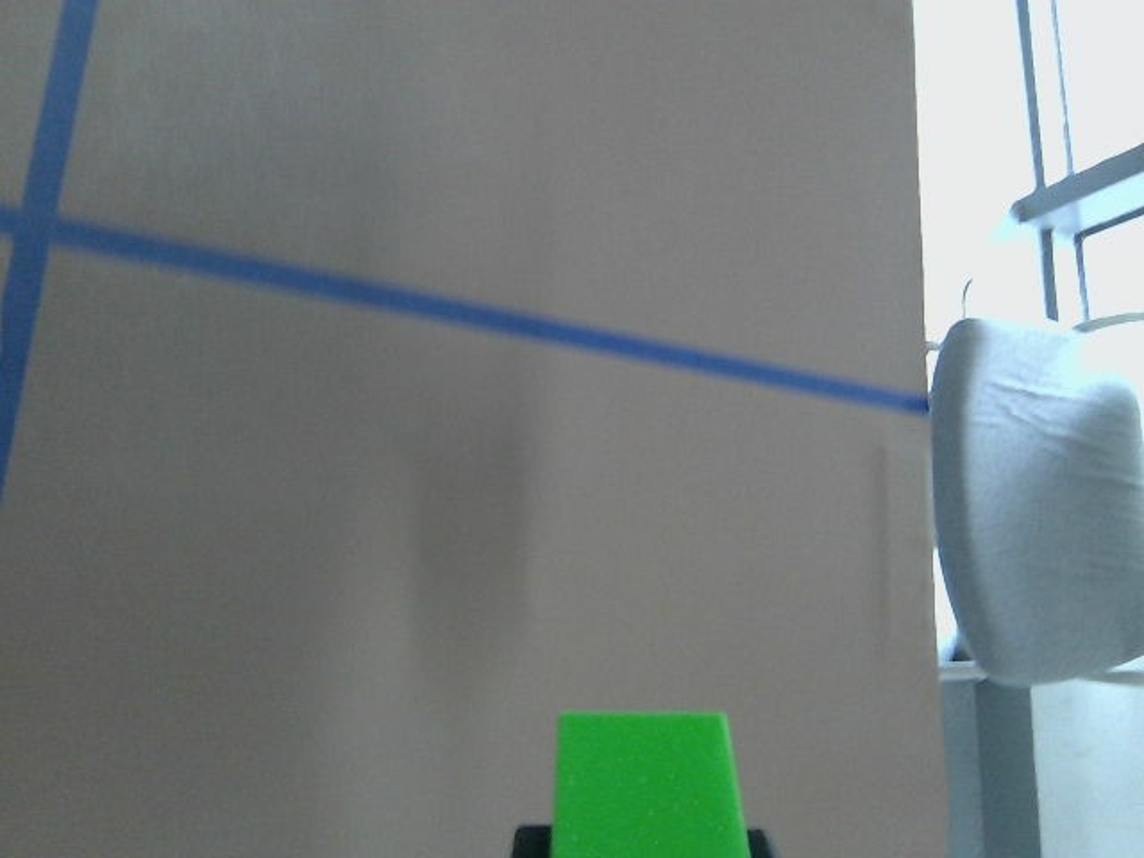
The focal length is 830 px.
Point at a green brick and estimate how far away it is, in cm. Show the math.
Position in the image: (646, 778)
Edge pixels: (556, 785), (737, 785)
Apparent size = 737 - 556 = 181 px
True size: about 3.1 cm
Depth = focal length * true size / apparent size = 830 * 3.1 / 181 = 14.2 cm
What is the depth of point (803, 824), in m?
0.41
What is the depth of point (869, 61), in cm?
50.4
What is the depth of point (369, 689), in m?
0.33
